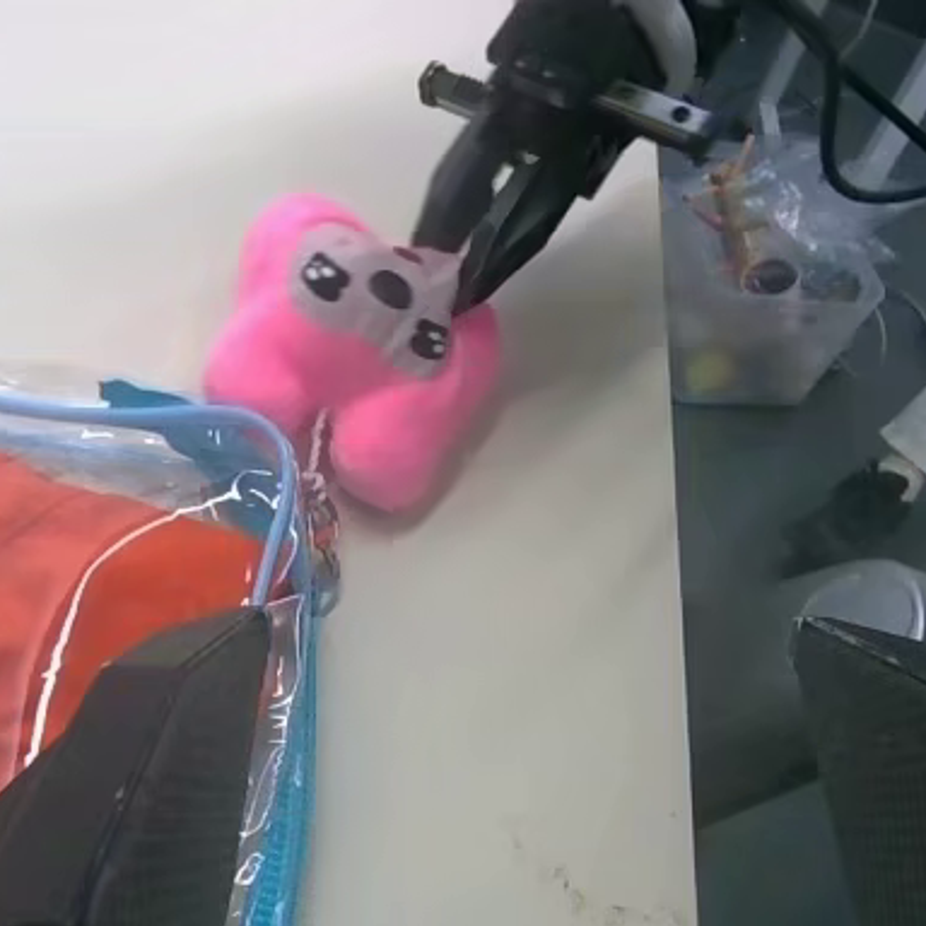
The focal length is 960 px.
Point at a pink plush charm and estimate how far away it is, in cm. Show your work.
Pixel: (338, 326)
Opposite edges: (236, 303), (478, 411)
Size in pixels = sqrt((478 - 236)**2 + (411 - 303)**2) = 265 px
Physical size ~ 8.3 cm
Depth = focal length * physical size / size in pixels = 960 * 8.3 / 265 = 30.1 cm
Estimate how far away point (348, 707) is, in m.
0.26
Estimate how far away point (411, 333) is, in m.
0.29
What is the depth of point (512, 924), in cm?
23.1
